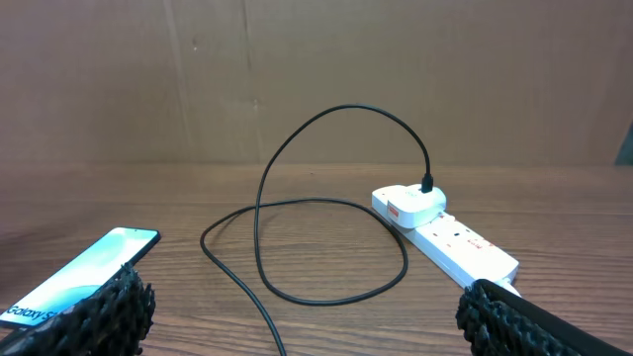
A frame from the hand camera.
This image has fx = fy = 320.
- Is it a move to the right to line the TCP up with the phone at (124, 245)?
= no
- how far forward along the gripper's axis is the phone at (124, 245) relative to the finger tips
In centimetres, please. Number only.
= 25.8
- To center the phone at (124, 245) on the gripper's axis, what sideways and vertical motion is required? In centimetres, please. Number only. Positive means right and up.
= -24.3, -17.7
